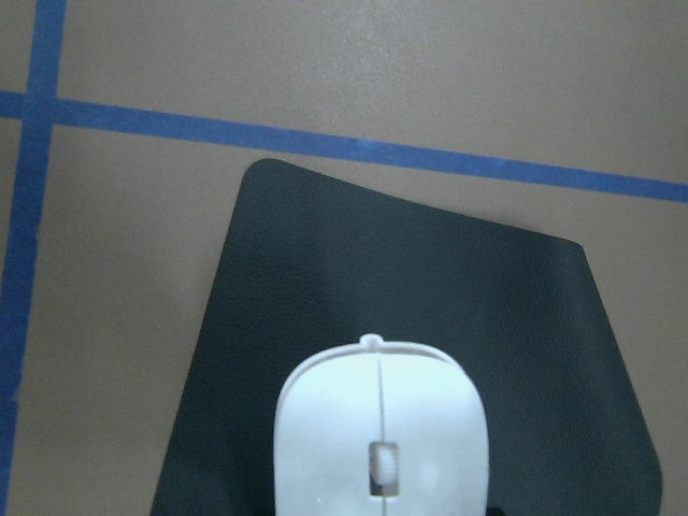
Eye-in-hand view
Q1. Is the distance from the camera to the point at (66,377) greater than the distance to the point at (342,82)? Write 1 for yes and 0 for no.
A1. 0

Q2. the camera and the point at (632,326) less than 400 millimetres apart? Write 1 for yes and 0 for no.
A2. 1

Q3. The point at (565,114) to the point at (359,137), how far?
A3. 107 millimetres

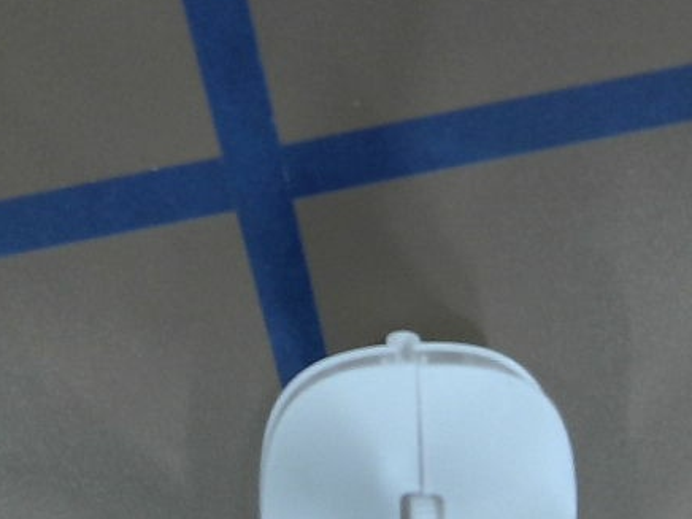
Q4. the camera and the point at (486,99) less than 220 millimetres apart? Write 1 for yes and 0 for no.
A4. 1

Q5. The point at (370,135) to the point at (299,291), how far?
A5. 32 millimetres

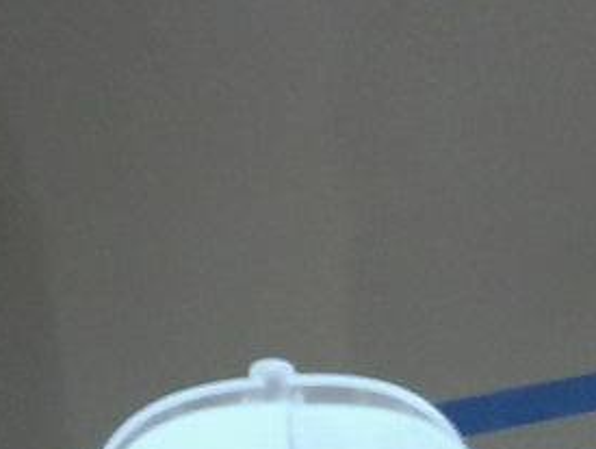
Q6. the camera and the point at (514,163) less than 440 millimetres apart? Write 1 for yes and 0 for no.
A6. 1

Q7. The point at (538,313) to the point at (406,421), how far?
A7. 112 millimetres

